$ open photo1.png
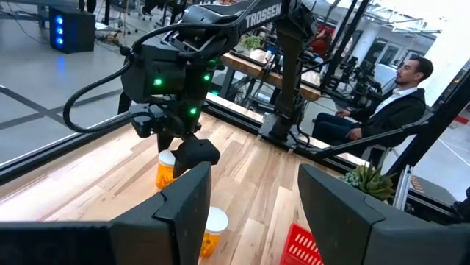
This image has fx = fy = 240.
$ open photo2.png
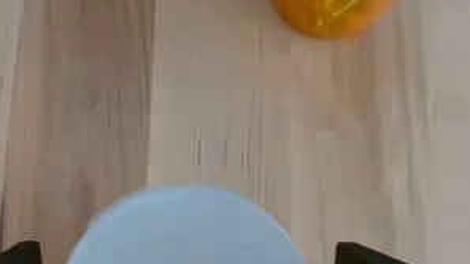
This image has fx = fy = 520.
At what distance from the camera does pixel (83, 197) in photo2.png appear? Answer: Maybe 0.15 m.
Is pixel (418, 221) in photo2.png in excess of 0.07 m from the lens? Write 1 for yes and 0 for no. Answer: 1
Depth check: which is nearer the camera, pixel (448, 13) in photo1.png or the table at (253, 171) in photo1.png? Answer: The table at (253, 171) in photo1.png sits closer.
